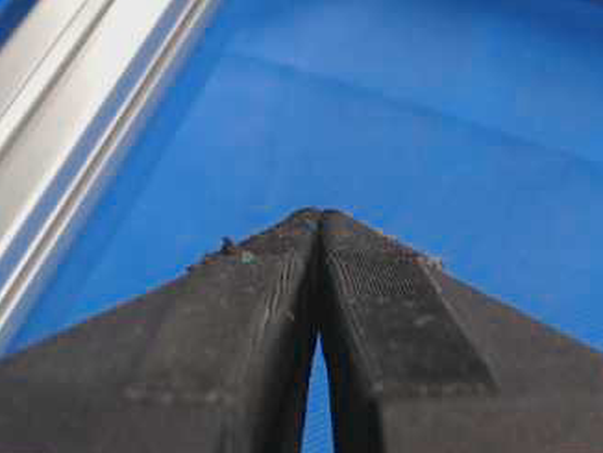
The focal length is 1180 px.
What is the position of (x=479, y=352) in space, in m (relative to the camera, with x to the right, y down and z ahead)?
(0.013, 0.009, 0.088)

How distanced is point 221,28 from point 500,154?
0.271 feet

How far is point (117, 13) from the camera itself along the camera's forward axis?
28.0 centimetres

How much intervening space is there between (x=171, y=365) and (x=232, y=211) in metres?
0.20

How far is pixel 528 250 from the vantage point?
0.911ft

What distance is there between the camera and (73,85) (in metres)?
0.26

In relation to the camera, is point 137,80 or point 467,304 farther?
point 137,80

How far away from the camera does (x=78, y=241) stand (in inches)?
10.59

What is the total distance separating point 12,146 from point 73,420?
18.8cm

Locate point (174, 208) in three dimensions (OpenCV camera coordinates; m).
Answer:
(-0.030, -0.004, 0.278)

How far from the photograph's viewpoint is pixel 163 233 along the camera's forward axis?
0.27 meters

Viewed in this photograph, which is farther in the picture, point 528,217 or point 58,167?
point 528,217

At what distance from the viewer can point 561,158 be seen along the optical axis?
0.30 metres

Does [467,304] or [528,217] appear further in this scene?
[528,217]

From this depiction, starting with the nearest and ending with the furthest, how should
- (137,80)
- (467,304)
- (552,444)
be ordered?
1. (552,444)
2. (467,304)
3. (137,80)

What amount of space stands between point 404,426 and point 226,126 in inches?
8.98

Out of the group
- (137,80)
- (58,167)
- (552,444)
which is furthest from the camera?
(137,80)

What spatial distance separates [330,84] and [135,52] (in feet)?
0.19

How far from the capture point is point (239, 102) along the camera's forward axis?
0.30 metres

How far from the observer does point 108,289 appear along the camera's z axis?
0.860 ft

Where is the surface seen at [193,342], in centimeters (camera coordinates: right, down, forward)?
(-0.8, 0.9, 9.1)

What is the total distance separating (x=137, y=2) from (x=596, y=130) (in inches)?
4.76

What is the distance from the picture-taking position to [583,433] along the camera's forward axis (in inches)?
2.79
